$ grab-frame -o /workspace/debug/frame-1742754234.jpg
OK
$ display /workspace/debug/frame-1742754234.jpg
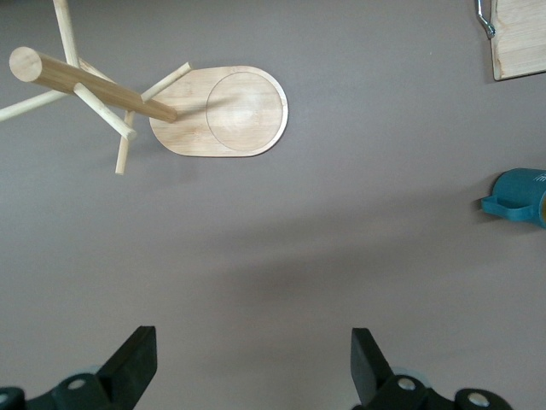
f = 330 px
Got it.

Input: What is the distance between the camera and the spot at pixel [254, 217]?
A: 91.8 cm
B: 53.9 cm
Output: B: 53.9 cm
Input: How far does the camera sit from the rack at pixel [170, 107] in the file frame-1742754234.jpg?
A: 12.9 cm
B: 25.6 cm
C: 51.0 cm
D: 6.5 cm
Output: C: 51.0 cm
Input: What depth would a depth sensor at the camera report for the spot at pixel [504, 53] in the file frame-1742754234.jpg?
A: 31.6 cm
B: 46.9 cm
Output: B: 46.9 cm
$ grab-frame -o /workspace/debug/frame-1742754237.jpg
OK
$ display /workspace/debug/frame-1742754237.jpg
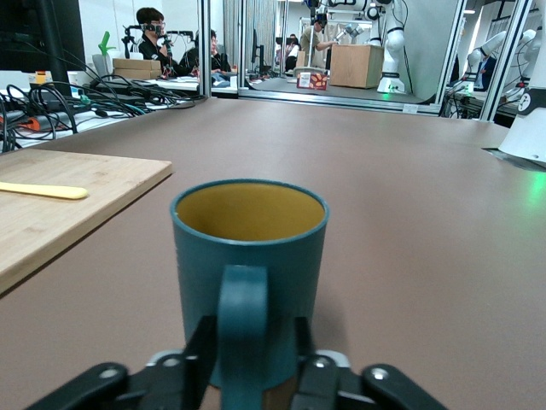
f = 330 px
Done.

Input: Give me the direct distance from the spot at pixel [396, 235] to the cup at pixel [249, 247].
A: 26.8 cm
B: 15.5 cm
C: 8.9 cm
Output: A: 26.8 cm
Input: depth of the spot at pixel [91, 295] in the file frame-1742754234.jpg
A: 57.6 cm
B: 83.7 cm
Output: A: 57.6 cm
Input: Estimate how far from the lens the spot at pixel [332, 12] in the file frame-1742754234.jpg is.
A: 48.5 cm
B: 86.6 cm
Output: A: 48.5 cm
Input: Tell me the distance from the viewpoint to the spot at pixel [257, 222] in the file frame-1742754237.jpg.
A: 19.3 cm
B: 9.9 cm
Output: A: 19.3 cm
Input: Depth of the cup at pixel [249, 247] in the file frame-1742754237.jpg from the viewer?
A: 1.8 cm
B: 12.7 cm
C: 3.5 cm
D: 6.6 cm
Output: B: 12.7 cm
